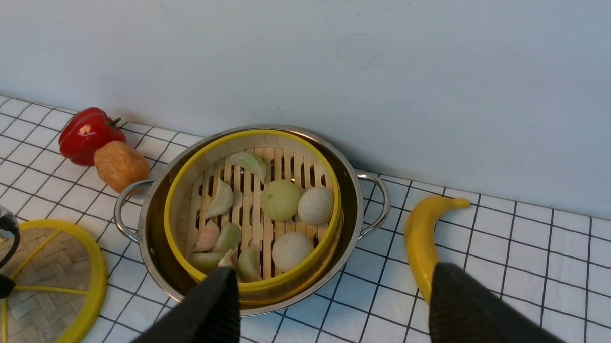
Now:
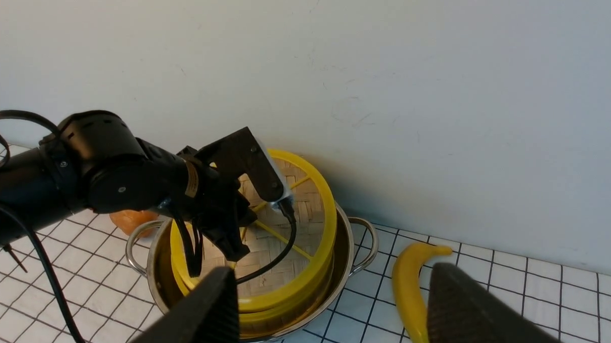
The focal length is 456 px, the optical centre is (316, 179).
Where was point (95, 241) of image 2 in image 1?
[85, 199]
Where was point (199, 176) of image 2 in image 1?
moved
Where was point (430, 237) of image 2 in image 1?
[446, 189]
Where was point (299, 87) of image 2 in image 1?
[298, 23]
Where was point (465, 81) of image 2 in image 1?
[496, 12]
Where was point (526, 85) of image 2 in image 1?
[571, 16]
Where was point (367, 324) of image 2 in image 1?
[379, 284]
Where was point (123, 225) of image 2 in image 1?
[112, 182]
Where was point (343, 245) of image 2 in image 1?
[351, 203]
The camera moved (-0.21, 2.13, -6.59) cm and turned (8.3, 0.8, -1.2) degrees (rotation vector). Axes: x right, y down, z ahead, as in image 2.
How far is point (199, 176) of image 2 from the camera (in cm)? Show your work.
In image 1: it moved, so can't triangulate
Depth by eye: about 43.9 cm
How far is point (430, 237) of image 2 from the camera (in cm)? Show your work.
In image 1: (446, 189)
Lens distortion: small
With the camera's turn undone = (446, 189) rotated by (-8.3, -0.8, 1.2) degrees = (440, 258)
Shift in y = 258 - 237 = 21 px
Pixels from centre = 258 - 179 = 79 px
Depth = (focal length * move down - pixels from centre * move ahead) / shift = (456 * 2.13 - 79 * (-6.59)) / 21 = (971.28 - (-520.61)) / 21 = 1491.89 / 21 = 71.0 cm
